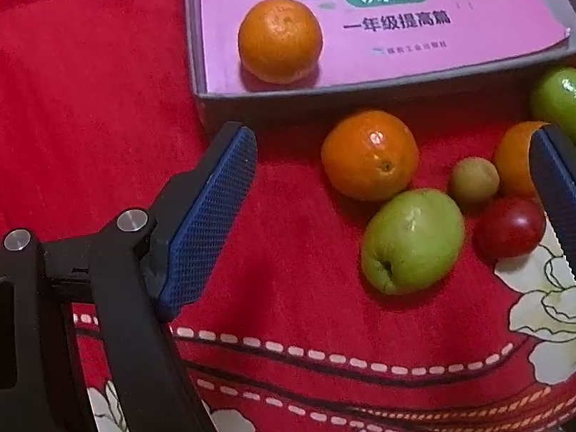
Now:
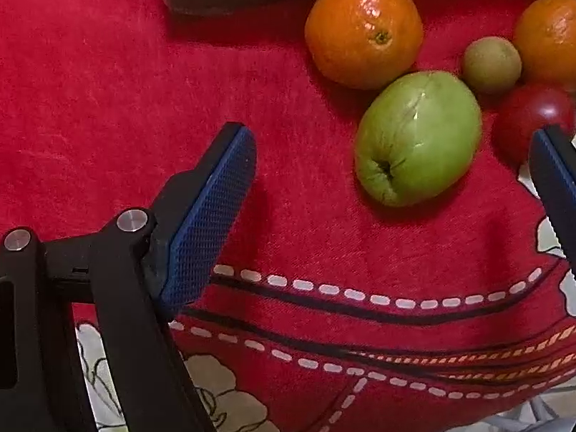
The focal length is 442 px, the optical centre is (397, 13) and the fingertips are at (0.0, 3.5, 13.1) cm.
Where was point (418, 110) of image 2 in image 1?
[415, 221]
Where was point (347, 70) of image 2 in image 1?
[356, 188]
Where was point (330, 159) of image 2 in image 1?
[340, 258]
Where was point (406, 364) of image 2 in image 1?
[399, 419]
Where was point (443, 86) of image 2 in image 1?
[434, 201]
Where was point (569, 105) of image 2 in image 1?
[538, 214]
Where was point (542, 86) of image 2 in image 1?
[516, 199]
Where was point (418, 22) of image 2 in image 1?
[415, 150]
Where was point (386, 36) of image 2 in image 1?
[390, 165]
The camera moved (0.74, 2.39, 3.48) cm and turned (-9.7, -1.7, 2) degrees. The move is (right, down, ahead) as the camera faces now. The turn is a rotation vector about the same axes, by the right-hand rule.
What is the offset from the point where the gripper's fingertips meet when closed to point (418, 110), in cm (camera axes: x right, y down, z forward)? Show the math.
In image 1: (415, 221)
Lens distortion: too large to triangulate
Estimated depth ≈ 13.4 cm
Right of the camera = (x − centre x) × depth ÷ focal length = (418 − 397) × 13.4 ÷ 442 = 0.6 cm
Down from the camera = (y − centre y) × depth ÷ focal length = (110 − 13) × 13.4 ÷ 442 = 2.9 cm
From the fingertips = (right, down, depth) − fingertips = (0.6, 2.9, 13.4) − (0.0, 3.5, 13.1) = (0.6, -0.6, 0.3) cm
Between the fingers? yes
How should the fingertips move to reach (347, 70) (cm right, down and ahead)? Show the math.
In image 1: (356, 188)
Lens distortion: too large to triangulate
Estimated depth ≈ 14.4 cm
Right of the camera = (x − centre x) × depth ÷ focal length = (347 − 397) × 14.4 ÷ 442 = -1.6 cm
Down from the camera = (y − centre y) × depth ÷ focal length = (70 − 13) × 14.4 ÷ 442 = 1.9 cm
From the fingertips = (right, down, depth) − fingertips = (-1.6, 1.9, 14.4) − (0.0, 3.5, 13.1) = (-1.6, -1.6, 1.3) cm
Between the fingers? no
